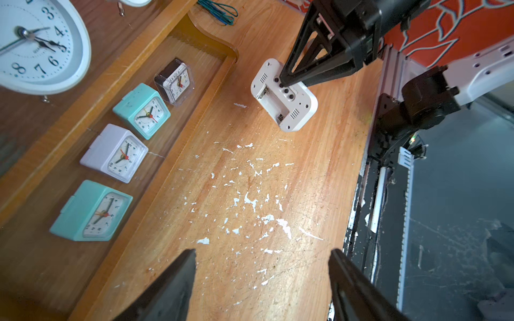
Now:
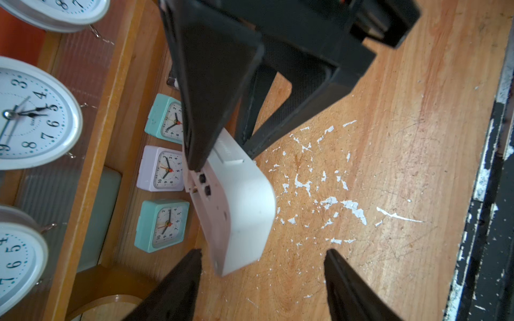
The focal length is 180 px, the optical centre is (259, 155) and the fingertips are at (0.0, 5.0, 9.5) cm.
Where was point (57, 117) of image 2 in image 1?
[61, 58]
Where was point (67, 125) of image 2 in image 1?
[65, 69]
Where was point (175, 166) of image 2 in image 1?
[130, 156]
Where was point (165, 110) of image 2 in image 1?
[146, 100]
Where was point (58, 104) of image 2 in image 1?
[68, 48]
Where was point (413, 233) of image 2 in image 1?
[317, 248]
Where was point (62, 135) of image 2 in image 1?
[54, 75]
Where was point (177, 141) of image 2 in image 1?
[141, 133]
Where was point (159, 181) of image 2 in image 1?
[111, 164]
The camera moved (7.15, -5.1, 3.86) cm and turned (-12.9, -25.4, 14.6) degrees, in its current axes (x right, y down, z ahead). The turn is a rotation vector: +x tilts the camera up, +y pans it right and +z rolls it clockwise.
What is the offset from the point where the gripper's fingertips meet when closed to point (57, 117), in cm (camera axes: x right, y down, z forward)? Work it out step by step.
Match in image 1: (61, 58)
Lens distortion: small
Corrected for the turn = (61, 58) rotated by (12.9, 25.4, -14.6) degrees = (158, 76)
Disparity in x = 158 - 57 = 101 px
Pixels from centre = 158 - 259 = -101 px
Depth = (focal length · move right - pixels from centre · move ahead) / disparity = (180 · 7.15 - (-101) · 3.86) / 101 = (1287 - (-389.86)) / 101 = 1676.86 / 101 = 16.6 cm
Right of the camera ≈ -18.7 cm
Down from the camera ≈ -3.3 cm
From the fingertips = (right, down, depth) - fingertips = (-18.7, -3.3, 16.6) - (0.0, 5.0, 9.5) = (-18.7, -8.3, 7.1) cm
Between the fingers? no
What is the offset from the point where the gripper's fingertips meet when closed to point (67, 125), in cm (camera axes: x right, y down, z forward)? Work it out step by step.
Match in image 1: (65, 69)
Lens distortion: small
Corrected for the turn = (65, 69) rotated by (12.9, 25.4, -14.6) degrees = (163, 83)
Disparity in x = 163 - 67 = 96 px
Pixels from centre = 163 - 259 = -96 px
Depth = (focal length · move right - pixels from centre · move ahead) / disparity = (180 · 7.15 - (-96) · 3.86) / 96 = (1287 - (-370.56)) / 96 = 1657.56 / 96 = 17.3 cm
Right of the camera ≈ -18.5 cm
Down from the camera ≈ -2.7 cm
From the fingertips = (right, down, depth) - fingertips = (-18.5, -2.7, 17.3) - (0.0, 5.0, 9.5) = (-18.5, -7.7, 7.8) cm
Between the fingers? no
